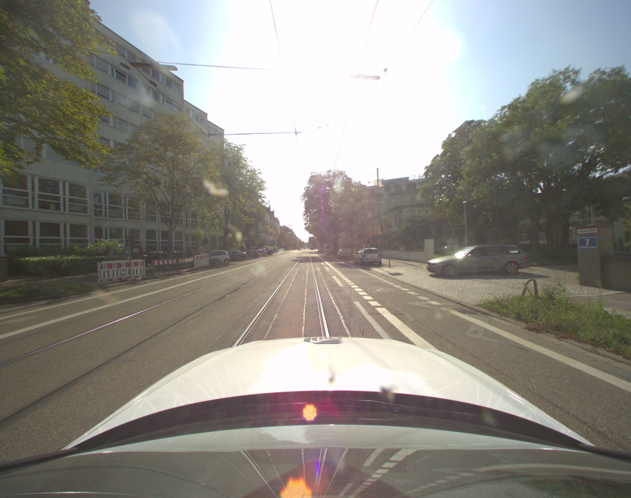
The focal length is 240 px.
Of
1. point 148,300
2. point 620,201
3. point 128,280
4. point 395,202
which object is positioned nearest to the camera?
point 148,300

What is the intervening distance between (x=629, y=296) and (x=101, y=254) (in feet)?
93.4

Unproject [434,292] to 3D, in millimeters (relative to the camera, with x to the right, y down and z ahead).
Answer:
(3932, 1527, 8087)

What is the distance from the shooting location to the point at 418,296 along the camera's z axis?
7453 millimetres

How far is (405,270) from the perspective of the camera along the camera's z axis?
14.6 meters

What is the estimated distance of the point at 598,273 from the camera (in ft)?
24.4

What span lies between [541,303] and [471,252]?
7.78 meters

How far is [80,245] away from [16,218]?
4.31 metres

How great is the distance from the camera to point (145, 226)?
95.0ft

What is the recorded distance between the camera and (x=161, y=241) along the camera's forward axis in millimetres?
30744

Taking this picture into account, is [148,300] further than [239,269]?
No

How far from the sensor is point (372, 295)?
7477mm

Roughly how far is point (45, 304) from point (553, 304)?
14060 mm

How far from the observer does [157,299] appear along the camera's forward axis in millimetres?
7133

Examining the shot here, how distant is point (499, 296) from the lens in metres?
6.46

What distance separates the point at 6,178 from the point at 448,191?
3179 cm

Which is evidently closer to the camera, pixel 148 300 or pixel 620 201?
pixel 148 300

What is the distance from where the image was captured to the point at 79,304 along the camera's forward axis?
273 inches

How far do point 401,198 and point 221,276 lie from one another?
60.5 m

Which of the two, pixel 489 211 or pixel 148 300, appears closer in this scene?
pixel 148 300

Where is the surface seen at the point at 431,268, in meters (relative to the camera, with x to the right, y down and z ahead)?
(5.75, 1.04, 12.15)

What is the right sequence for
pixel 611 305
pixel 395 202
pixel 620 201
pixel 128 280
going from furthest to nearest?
pixel 395 202 > pixel 620 201 > pixel 128 280 > pixel 611 305

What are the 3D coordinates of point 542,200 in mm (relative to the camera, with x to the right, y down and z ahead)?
(15422, -3194, 16365)
